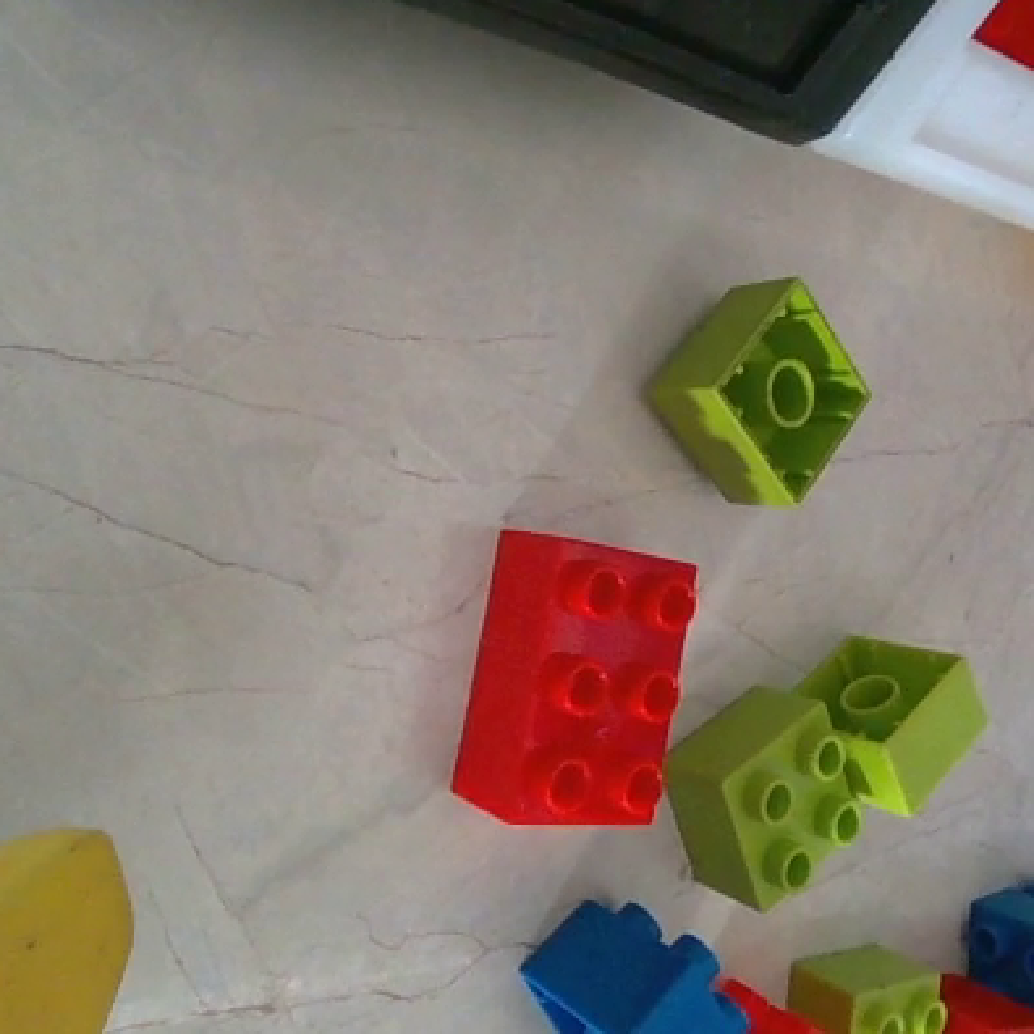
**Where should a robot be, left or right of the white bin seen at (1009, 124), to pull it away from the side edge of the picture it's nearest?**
left

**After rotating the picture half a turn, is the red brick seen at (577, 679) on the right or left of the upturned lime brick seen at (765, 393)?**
right

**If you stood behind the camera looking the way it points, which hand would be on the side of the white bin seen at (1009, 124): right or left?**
right

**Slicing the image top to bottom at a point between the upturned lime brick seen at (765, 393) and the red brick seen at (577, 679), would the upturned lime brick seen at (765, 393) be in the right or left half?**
right

